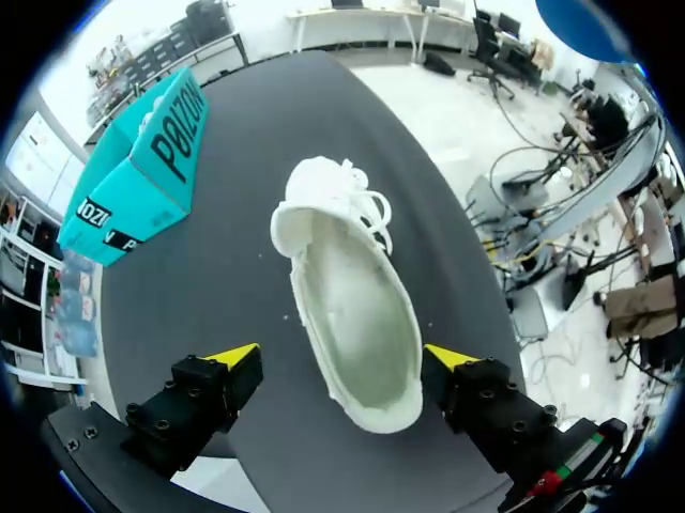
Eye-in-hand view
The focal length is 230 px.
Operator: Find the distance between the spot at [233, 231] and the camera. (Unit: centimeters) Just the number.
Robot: 28.7
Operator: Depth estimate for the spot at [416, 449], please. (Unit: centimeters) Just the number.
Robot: 18.7
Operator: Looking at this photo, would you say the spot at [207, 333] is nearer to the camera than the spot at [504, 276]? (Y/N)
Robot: Y.
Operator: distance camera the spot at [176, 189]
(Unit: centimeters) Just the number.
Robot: 26.8
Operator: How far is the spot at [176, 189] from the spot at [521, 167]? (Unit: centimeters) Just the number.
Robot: 207.1
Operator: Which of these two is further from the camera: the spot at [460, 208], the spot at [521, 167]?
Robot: spot at [521, 167]
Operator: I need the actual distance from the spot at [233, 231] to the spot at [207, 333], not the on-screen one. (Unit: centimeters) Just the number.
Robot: 14.4
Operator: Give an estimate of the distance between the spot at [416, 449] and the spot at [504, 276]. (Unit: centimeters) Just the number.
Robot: 94.9
